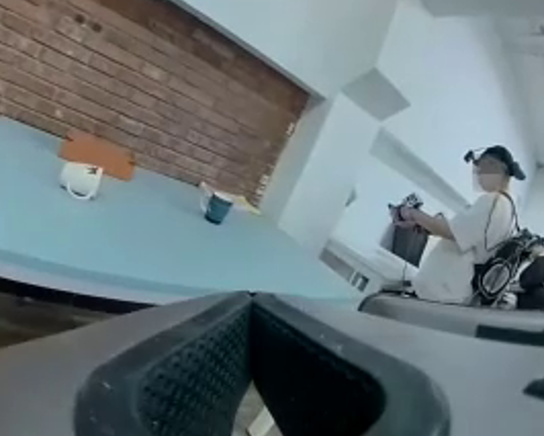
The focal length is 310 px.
How far off is the surface at (217, 84) from whoever took this picture? Reply in plain English. Answer: The distance between the lens and the surface at (217, 84) is 122 cm.
From where this photo was taken, how far away is the surface at (225, 44)? Reply in plain English. Answer: Measured from the camera, the surface at (225, 44) is 115 cm away.
From where this photo was taken, how far away is the surface at (88, 101)? Reply in plain English. Answer: The distance between the camera and the surface at (88, 101) comes out to 96 cm.
Find the distance between the surface at (88, 101) and the surface at (225, 44). Reply in plain English. Answer: The actual distance between the surface at (88, 101) and the surface at (225, 44) is close to 62 cm.
